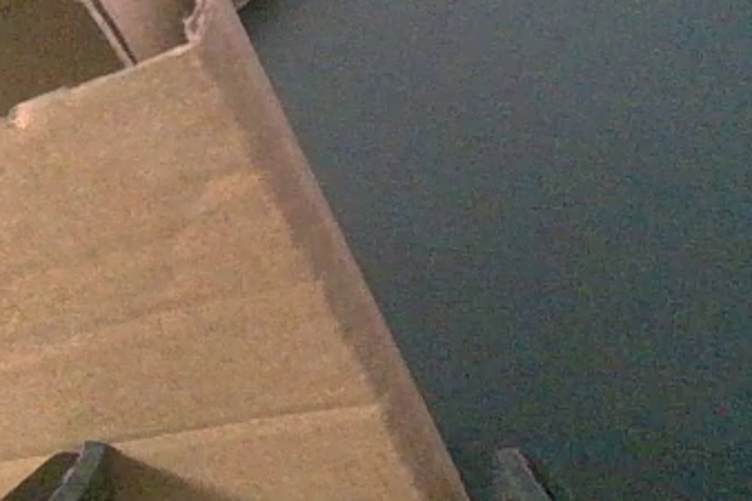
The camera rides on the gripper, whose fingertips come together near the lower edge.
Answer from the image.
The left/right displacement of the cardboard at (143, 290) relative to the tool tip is 1.4 centimetres to the left.
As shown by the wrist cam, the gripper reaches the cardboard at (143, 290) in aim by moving up.
